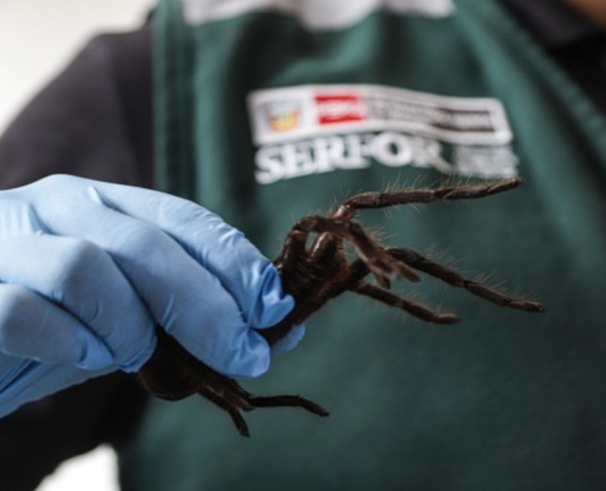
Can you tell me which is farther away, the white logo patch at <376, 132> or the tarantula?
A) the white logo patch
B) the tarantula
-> A) the white logo patch
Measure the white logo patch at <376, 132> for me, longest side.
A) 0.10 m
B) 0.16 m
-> A) 0.10 m
